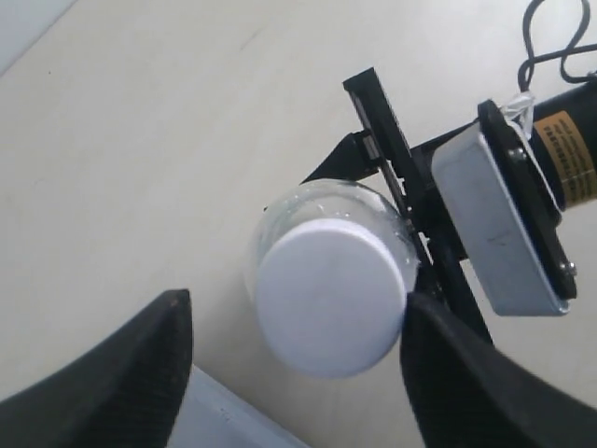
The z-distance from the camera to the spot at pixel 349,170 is 10 in.
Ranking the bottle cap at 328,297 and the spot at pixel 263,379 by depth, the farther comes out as the spot at pixel 263,379.
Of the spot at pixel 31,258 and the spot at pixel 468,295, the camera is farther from the spot at pixel 31,258.
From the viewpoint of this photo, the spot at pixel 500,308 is 7 in away.
